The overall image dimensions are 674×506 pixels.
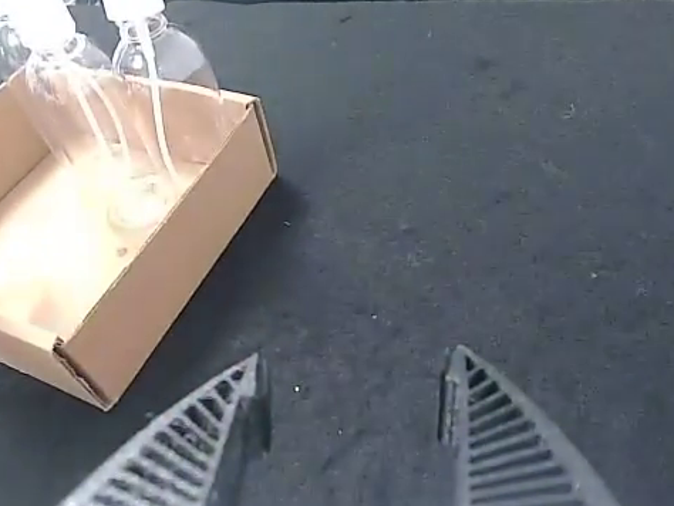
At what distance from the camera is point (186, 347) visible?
0.883 feet

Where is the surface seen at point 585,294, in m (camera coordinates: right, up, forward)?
(0.099, -0.017, 0.260)

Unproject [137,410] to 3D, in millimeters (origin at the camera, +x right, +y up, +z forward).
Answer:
(-80, -63, 255)

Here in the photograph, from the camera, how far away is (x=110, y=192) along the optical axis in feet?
1.026

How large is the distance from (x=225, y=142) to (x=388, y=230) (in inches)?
3.29

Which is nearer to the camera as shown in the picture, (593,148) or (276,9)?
(593,148)

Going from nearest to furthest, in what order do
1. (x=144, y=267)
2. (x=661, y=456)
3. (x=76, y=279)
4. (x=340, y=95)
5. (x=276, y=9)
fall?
(x=661, y=456)
(x=144, y=267)
(x=76, y=279)
(x=340, y=95)
(x=276, y=9)

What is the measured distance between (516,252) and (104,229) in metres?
0.198

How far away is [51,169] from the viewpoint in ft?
1.160

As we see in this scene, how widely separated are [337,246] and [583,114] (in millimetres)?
140

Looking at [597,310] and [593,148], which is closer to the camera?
[597,310]

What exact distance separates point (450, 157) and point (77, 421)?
206 millimetres

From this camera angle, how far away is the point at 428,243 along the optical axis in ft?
0.939

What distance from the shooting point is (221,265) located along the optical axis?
11.61 inches

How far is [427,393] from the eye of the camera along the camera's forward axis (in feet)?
0.795

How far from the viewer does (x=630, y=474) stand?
21.6 centimetres

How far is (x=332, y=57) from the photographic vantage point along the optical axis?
0.380m

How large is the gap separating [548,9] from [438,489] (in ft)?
0.925

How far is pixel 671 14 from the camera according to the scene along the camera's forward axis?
1.170ft

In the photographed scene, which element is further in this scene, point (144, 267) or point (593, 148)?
point (593, 148)

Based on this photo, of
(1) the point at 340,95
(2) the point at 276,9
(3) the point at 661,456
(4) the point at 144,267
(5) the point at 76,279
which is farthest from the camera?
(2) the point at 276,9

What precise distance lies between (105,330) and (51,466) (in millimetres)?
58

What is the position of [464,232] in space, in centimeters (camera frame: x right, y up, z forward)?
(5.6, 0.9, 28.7)
